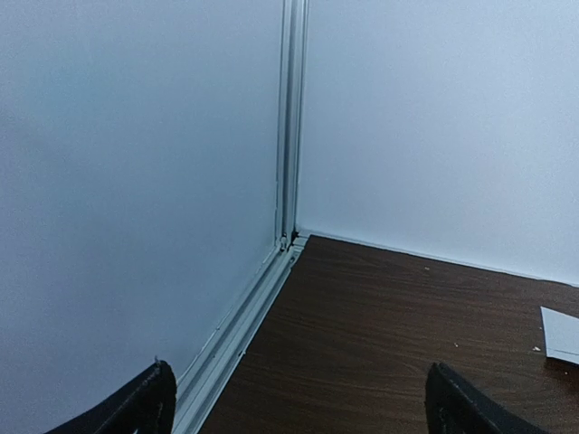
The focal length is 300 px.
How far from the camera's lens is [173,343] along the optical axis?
26.2cm

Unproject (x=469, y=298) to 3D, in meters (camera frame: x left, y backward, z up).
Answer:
(-0.251, -0.387, -0.105)

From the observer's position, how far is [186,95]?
23.0 centimetres

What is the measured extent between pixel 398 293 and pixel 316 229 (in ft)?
0.68

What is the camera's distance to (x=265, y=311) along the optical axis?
362 mm

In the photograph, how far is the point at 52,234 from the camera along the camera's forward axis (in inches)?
5.14

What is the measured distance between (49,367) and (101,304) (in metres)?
0.06

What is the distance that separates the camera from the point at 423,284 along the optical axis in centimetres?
41.6

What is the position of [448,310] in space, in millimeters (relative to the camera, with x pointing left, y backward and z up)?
(-204, -368, -114)

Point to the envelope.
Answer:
(563, 334)

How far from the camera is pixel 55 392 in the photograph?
0.413 feet

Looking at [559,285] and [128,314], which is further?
[559,285]

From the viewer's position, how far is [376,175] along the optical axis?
48.1 centimetres

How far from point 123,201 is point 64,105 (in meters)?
0.08

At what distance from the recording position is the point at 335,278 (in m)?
0.42

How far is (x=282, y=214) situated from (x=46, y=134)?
43.6cm

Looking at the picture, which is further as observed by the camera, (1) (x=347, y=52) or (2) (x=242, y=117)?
(1) (x=347, y=52)

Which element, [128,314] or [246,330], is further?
[246,330]
